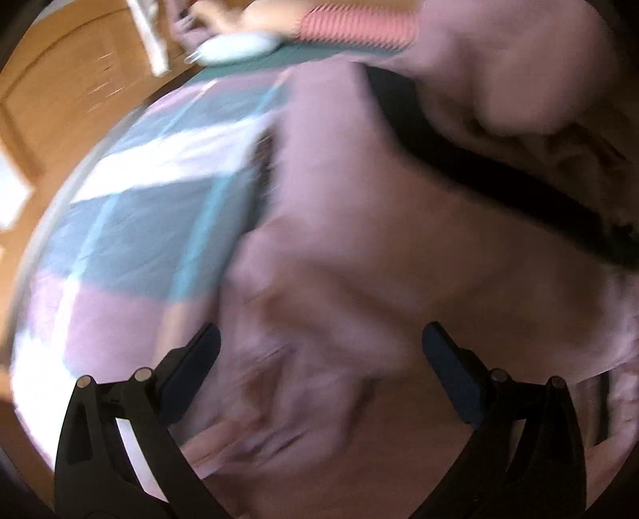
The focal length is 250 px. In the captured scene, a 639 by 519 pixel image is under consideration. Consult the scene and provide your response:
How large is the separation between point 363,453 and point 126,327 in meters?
0.216

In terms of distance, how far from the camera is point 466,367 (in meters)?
0.067

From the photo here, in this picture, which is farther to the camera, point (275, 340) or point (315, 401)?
point (275, 340)

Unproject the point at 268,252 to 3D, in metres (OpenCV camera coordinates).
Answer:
(-0.031, -0.002, 0.149)

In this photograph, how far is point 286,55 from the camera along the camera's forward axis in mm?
568

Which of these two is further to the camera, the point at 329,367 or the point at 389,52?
the point at 389,52

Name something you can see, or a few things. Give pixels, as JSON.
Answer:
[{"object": "large mauve garment", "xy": [380, 248]}, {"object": "pale blue pillow", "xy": [235, 46]}]

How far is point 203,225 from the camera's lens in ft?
0.719

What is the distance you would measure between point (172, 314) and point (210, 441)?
116 millimetres

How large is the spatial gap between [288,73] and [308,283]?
534 millimetres

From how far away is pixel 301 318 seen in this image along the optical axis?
0.128m

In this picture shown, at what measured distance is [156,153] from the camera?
311 mm

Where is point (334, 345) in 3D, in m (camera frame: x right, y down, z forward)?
(0.008, 0.046, 0.118)

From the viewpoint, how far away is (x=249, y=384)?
11.9 centimetres

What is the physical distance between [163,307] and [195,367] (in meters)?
0.131

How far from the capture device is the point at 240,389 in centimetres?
12.0

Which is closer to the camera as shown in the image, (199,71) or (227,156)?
(227,156)

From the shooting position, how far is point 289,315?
129 millimetres
